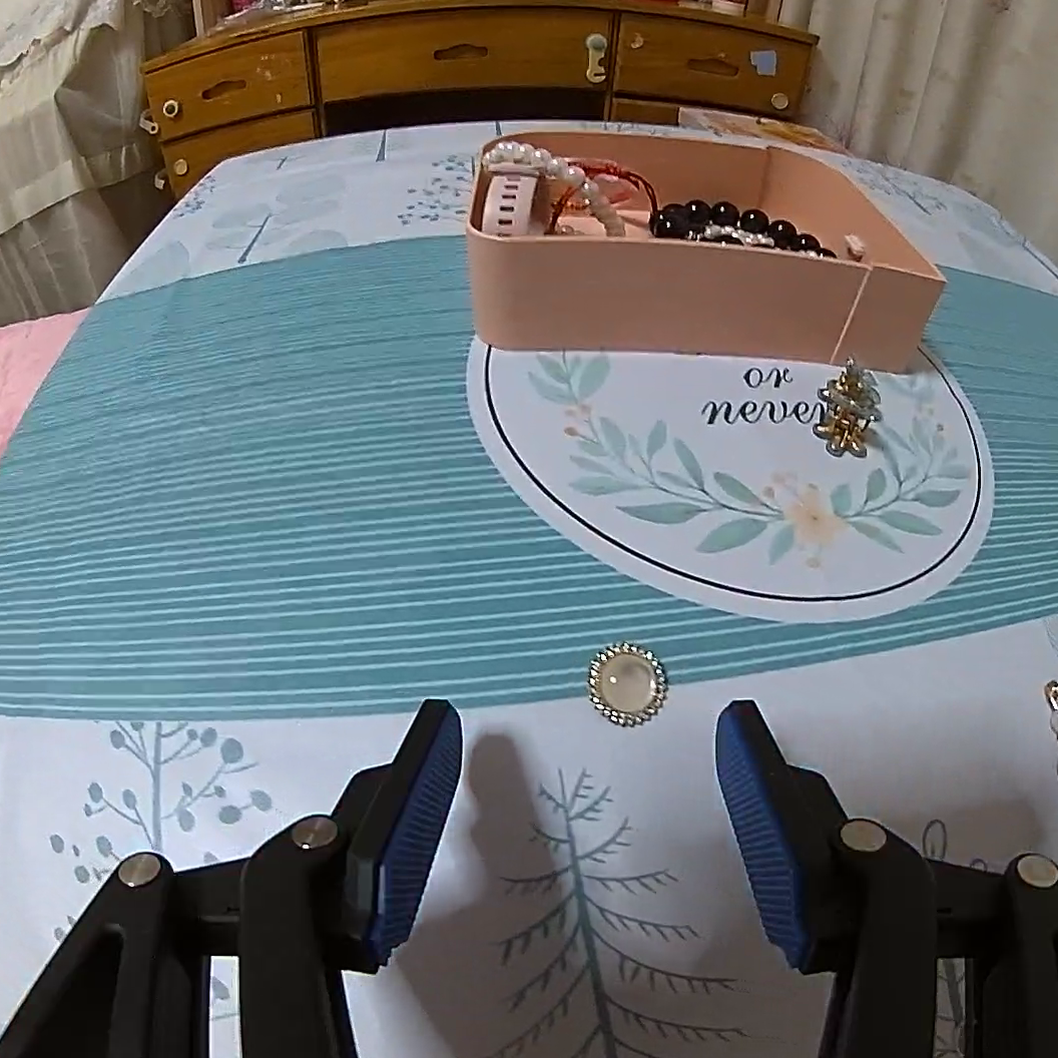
Query: For reaching the pink box @ (542,291), does the round brooch go up or down in the picture?
a: down
b: up
Result: b
Query: From this view, does the round brooch appear narrower than 1.2 inches?
a: Yes
b: No
Result: a
